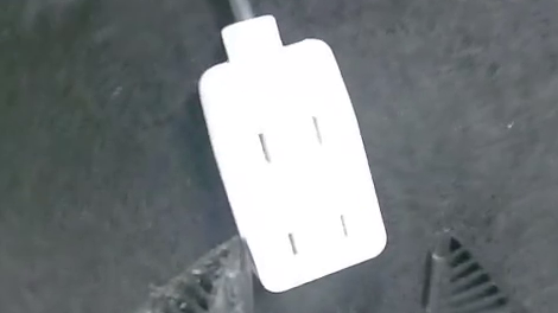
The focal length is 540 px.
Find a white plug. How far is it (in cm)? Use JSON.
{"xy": [277, 108], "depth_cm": 11.7}
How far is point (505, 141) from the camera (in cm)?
14.1
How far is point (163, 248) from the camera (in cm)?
13.1
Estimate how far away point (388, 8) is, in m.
0.13
